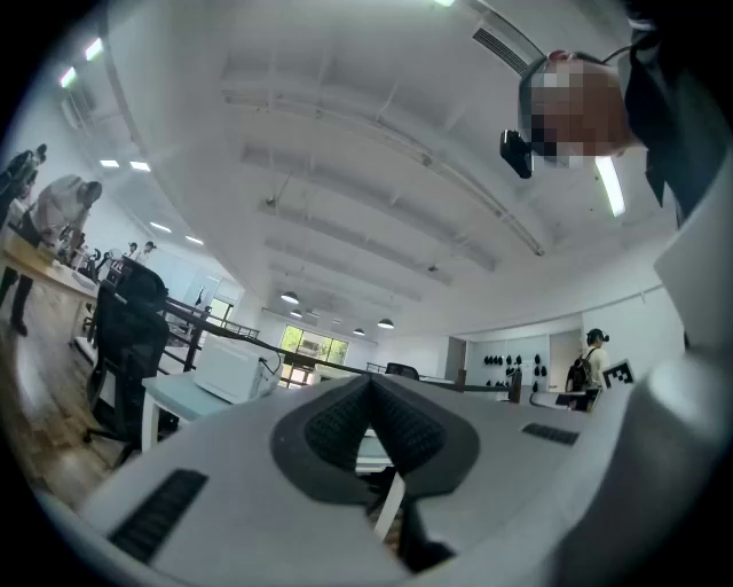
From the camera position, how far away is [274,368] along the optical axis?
78.5cm

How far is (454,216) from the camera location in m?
2.696

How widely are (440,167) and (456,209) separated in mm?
927

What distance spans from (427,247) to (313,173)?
2.718m

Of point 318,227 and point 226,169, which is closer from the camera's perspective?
point 226,169

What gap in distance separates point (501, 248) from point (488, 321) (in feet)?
5.309

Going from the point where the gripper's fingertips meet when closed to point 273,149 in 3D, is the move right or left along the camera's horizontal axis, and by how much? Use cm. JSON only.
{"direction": "left", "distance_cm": 151.8}

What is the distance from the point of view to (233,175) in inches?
93.62

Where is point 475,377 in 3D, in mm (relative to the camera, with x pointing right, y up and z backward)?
(3408, -2711, -4571)

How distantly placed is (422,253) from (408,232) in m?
0.785

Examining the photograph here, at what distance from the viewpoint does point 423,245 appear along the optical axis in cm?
367.6

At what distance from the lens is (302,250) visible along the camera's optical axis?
4.735 metres

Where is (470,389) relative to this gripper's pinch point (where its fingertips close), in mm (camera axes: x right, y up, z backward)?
(1290, -1182, -1712)

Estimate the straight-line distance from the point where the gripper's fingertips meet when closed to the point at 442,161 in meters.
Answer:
2.406

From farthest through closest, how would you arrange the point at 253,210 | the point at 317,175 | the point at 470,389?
the point at 253,210 → the point at 317,175 → the point at 470,389

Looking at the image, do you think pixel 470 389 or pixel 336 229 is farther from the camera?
pixel 336 229

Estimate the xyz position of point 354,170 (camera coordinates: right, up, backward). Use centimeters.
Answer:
(-19.8, 188.9, -236.4)

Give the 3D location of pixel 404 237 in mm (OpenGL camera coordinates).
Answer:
(815, 1162, -3601)

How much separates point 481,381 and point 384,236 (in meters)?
5.106

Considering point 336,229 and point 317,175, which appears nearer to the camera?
point 317,175

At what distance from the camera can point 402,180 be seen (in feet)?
7.715

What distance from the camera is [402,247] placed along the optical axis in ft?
12.848

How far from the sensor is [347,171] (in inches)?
94.83

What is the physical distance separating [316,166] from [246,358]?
2.935 meters

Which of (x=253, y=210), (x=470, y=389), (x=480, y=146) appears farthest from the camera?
(x=253, y=210)

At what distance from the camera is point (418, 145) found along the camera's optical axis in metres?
1.580

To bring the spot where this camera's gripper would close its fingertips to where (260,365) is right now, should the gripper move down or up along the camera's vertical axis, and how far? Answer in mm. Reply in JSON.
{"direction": "down", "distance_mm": 269}
